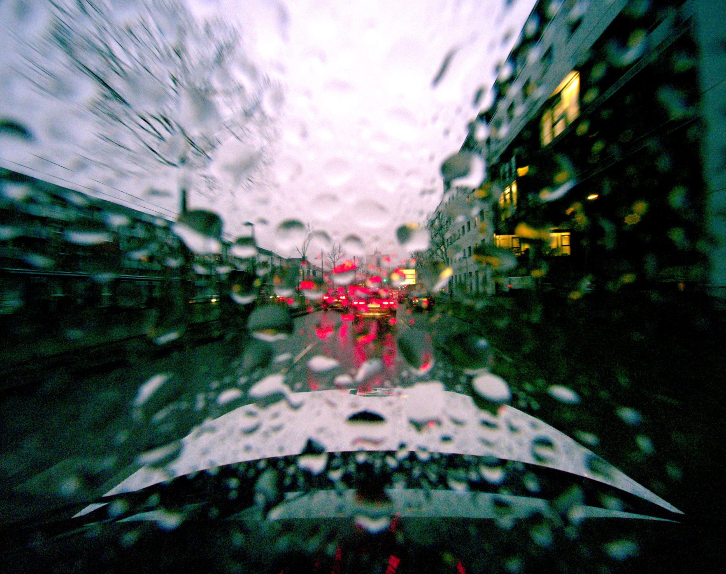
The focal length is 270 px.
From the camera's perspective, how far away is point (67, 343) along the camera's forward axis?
5.41 meters

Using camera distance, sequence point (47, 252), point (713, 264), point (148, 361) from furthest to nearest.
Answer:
point (47, 252)
point (713, 264)
point (148, 361)

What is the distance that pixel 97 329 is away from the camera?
19.4 ft

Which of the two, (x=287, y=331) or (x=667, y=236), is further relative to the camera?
(x=667, y=236)

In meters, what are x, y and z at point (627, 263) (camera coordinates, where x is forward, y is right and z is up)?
(29.72, 28.37, 2.35)

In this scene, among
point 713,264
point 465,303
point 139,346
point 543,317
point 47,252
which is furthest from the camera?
point 47,252

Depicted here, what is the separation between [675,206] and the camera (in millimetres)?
22578

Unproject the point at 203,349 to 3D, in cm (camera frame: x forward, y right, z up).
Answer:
(723, -438, -169)

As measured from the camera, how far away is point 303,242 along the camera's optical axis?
23246mm

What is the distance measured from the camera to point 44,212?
32914 millimetres

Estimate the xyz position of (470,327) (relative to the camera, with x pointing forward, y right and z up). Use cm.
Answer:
(996, 376, -151)

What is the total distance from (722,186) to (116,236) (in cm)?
6052

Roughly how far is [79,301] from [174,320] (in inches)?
574

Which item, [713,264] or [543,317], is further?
[713,264]

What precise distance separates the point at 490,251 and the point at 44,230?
53.1 meters

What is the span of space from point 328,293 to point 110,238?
42.7 metres

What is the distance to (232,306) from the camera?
11.2 metres

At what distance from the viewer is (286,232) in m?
22.1

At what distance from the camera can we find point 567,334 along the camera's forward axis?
21.6 feet

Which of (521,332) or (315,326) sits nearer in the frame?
(521,332)

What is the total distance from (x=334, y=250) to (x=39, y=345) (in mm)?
30702

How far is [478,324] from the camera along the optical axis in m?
10.2

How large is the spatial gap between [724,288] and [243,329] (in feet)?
56.1
